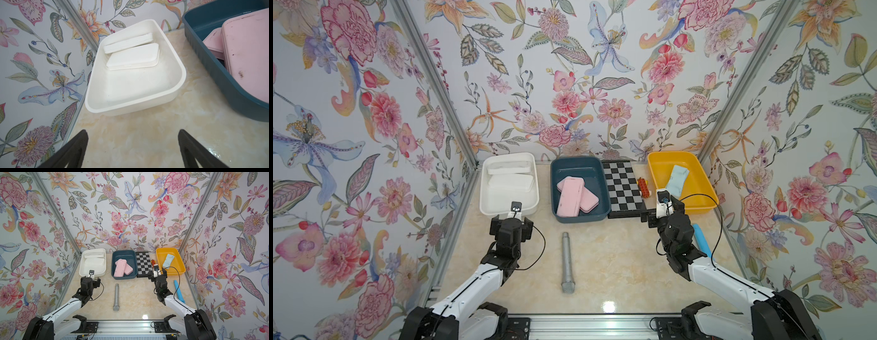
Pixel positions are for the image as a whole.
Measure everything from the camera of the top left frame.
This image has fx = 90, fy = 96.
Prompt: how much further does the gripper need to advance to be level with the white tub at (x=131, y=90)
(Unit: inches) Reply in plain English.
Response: Ignoring sideways offset, the white tub at (x=131, y=90) is ahead of the fingertips along the gripper's axis by 7.4 inches.

